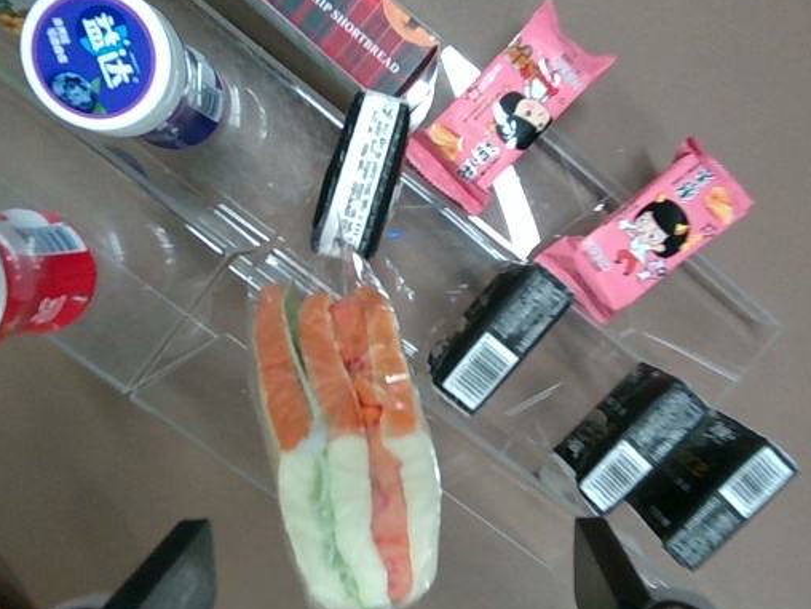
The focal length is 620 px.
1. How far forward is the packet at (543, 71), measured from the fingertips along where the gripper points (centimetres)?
20.8
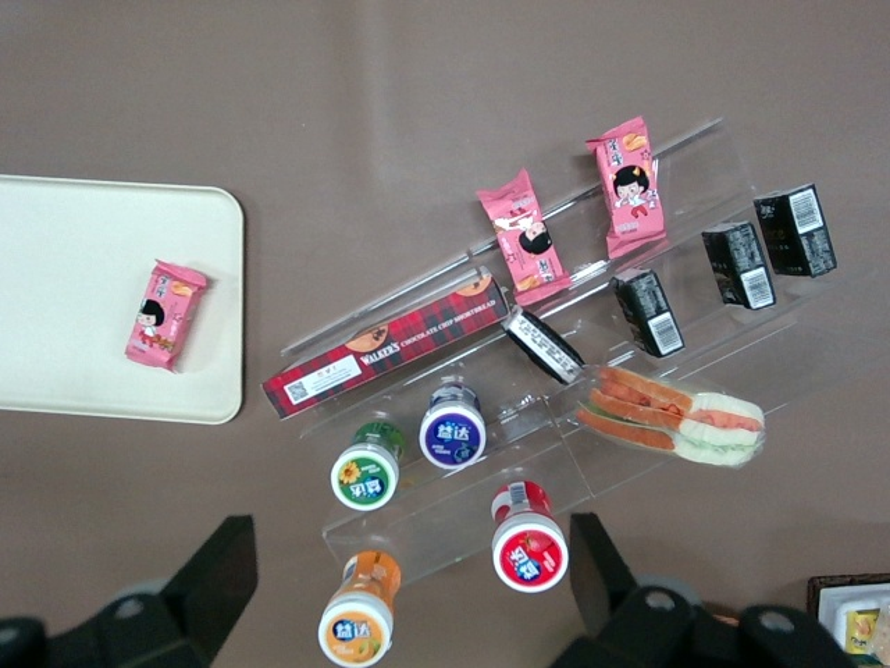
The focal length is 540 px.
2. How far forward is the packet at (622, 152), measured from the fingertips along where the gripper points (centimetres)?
37.4
